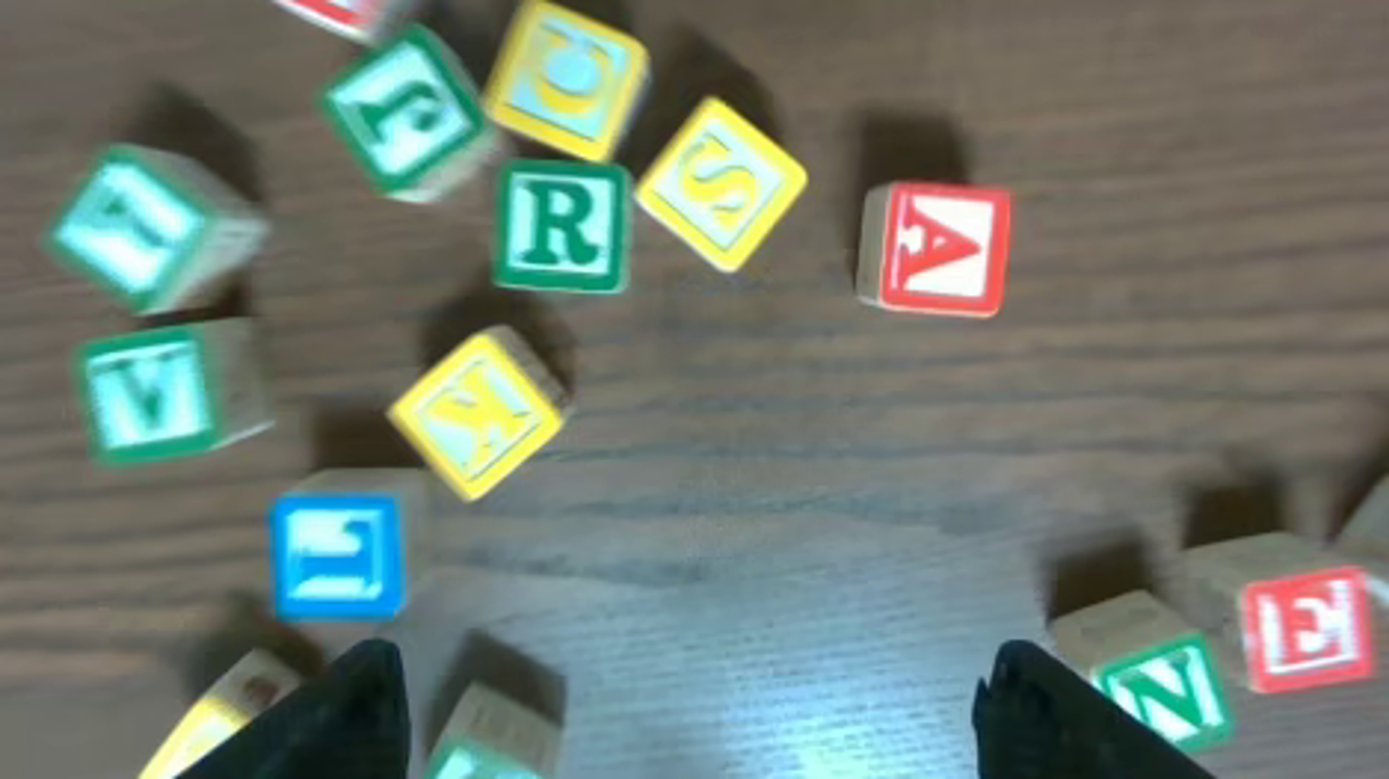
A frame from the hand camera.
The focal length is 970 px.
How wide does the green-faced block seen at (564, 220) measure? About 31 mm, judging by the image.
